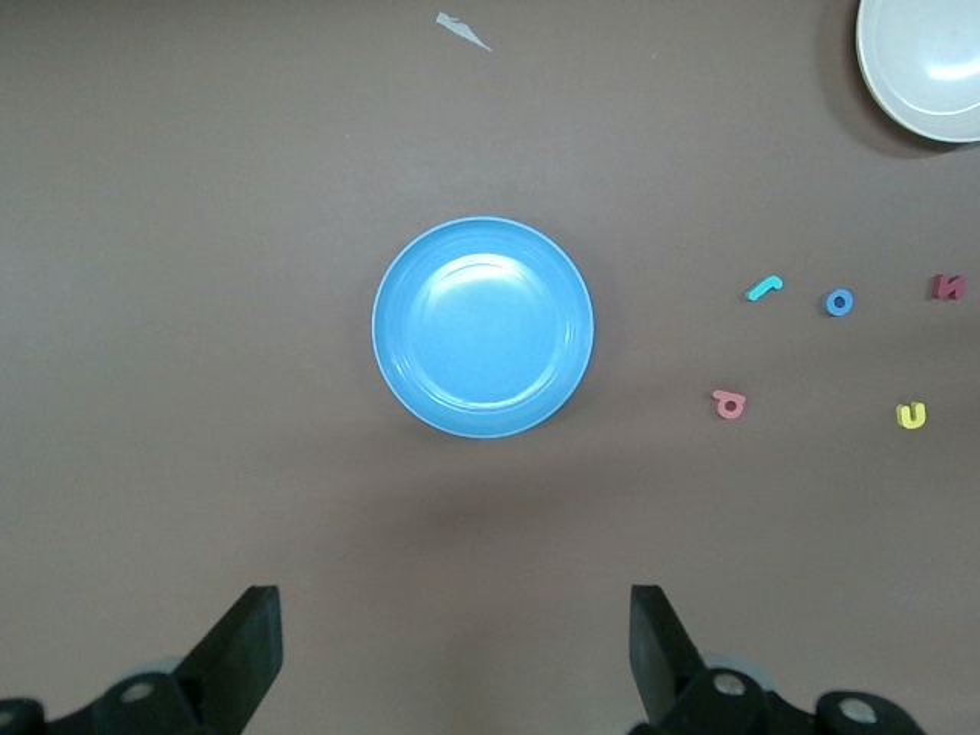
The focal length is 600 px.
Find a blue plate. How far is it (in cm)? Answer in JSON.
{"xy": [481, 325], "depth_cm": 54.7}
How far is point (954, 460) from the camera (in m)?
0.582
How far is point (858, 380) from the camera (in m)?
0.568
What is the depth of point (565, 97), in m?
0.524
